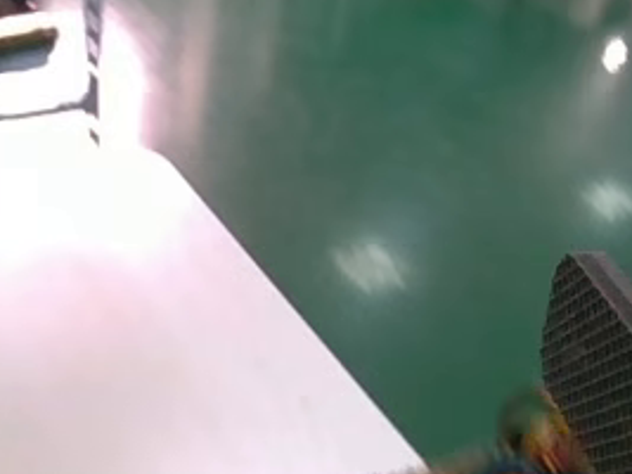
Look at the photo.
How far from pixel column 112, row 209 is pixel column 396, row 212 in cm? 145 cm
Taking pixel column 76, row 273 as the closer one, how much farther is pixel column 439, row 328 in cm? 117 cm
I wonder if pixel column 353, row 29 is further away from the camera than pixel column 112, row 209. yes
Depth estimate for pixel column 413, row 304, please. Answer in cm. 219 cm
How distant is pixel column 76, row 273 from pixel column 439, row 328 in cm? 127 cm
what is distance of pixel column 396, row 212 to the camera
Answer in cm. 245 cm
